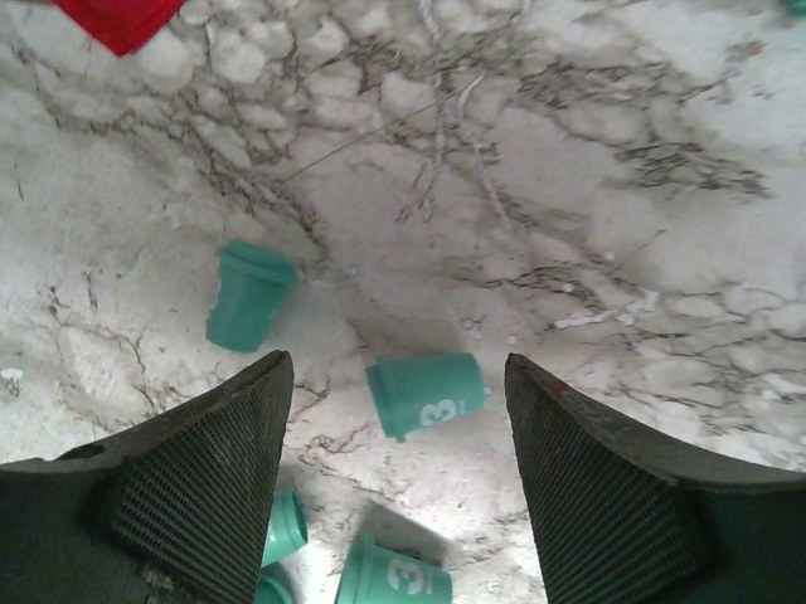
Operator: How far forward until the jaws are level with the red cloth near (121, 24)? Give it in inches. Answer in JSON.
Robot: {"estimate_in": 7.0}
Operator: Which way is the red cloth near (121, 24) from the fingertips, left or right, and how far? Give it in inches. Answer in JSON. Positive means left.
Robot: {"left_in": 5.2}
